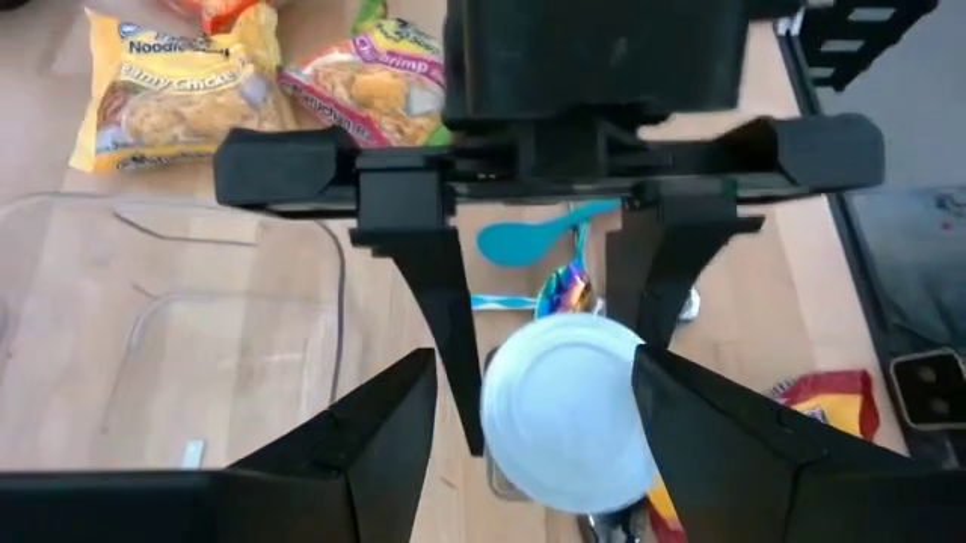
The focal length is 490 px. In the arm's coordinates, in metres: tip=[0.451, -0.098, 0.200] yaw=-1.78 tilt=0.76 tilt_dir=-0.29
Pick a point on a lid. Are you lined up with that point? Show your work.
Lid: at (566, 408)
Spot straight below the gripper: (531, 361)
Gap right in the image ~ 0.007 m
Gap up in the image ~ -0.011 m
Image right, in the arm's axes = (cos(yaw), sin(yaw)) = (cos(-1.78), sin(-1.78)) = (-0.208, -0.978)
Image up, in the arm's axes = (-sin(yaw), cos(yaw)) = (0.978, -0.208)
Move = gap right * image right + gap up * image up = 0.007 * (-0.208, -0.978) + (-0.011) * (0.978, -0.208) = (-0.012, -0.005) m
Goal = tip + move = (0.451, -0.098) + (-0.012, -0.005) = (0.439, -0.103) m
Distance to move = sqrt((-0.012)**2 + (-0.005)**2) = 0.013 m
Lined up (within 0.02 m)? 0.013 < 0.02, so yes
